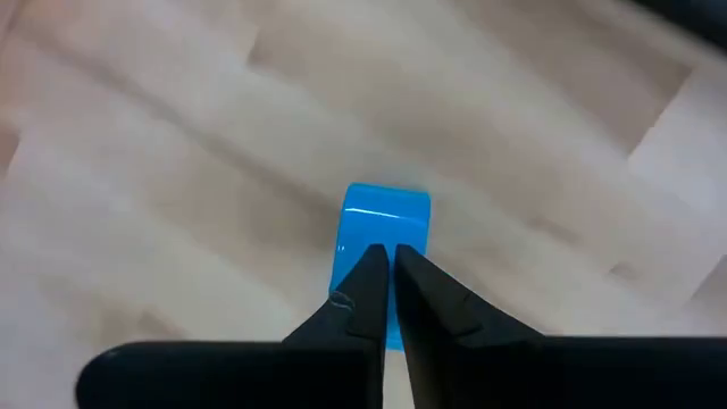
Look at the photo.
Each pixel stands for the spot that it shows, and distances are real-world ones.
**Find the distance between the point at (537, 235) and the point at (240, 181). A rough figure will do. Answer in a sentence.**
As the crow flies, the point at (537, 235) to the point at (240, 181) is 13 centimeters.

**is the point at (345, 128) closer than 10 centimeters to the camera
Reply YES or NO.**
NO.

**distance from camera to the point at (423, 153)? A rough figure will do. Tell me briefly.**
The depth of the point at (423, 153) is 16 centimeters.

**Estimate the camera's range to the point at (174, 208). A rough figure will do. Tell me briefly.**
The point at (174, 208) is at a depth of 17 centimeters.

